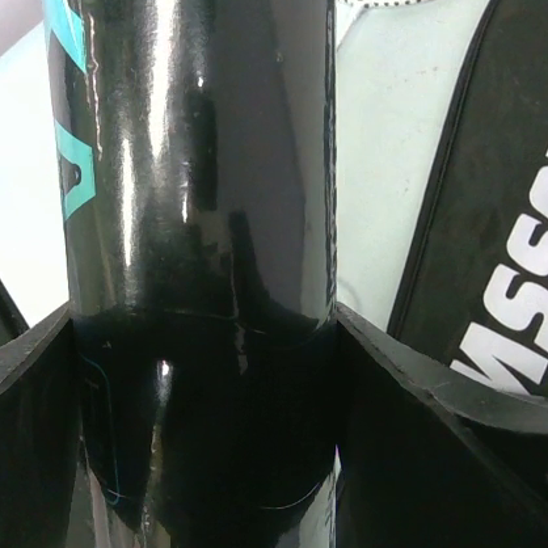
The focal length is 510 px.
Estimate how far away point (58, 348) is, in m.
0.108
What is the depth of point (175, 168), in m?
0.099
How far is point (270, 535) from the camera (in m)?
0.113
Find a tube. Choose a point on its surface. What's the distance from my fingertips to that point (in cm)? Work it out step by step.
Where the fingertips would meet: at (208, 311), depth ~ 14.9 cm
Tube: at (190, 43), depth ~ 9.6 cm
Ahead = object depth - fingertip depth = 9.6 - 14.9 = -5.3 cm
Right of the fingertips ~ -0.3 cm
Down from the fingertips ~ -5.6 cm
Distance = sqrt(ahead**2 + right**2 + down**2) = sqrt((-5.3)**2 + (-0.3)**2 + (-5.6)**2) = 7.7 cm
